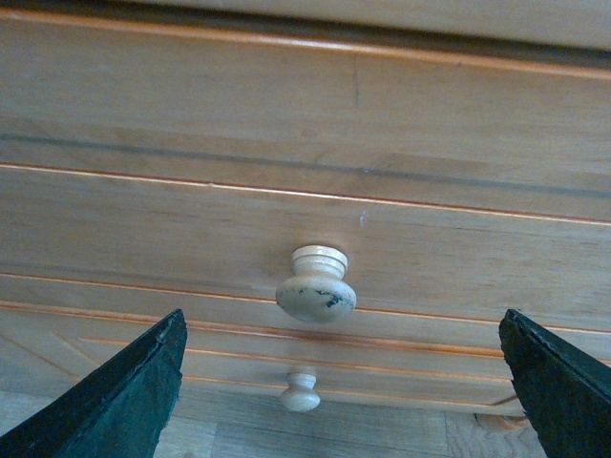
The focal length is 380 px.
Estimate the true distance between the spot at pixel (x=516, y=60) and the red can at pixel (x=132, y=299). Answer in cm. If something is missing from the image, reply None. None
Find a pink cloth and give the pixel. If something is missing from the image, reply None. None
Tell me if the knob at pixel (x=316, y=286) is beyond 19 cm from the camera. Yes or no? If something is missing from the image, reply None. no
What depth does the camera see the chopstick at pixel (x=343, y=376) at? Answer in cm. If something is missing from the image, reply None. None
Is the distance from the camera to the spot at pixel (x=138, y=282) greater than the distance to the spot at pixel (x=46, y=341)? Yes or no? no
